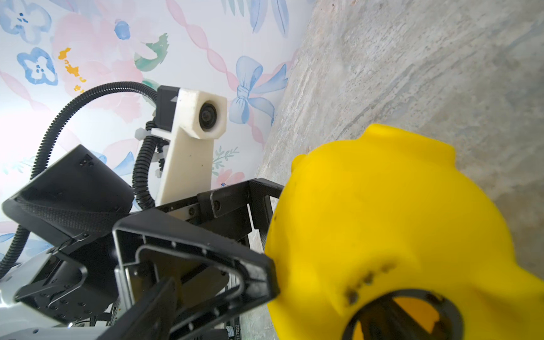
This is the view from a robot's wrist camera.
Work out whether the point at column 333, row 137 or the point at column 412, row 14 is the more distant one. point at column 333, row 137
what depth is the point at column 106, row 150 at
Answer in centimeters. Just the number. 46.9
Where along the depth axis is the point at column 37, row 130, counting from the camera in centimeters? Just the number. 42.2
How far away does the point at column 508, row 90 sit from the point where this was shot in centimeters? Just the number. 11.2
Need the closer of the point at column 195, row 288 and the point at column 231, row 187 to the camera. point at column 195, row 288
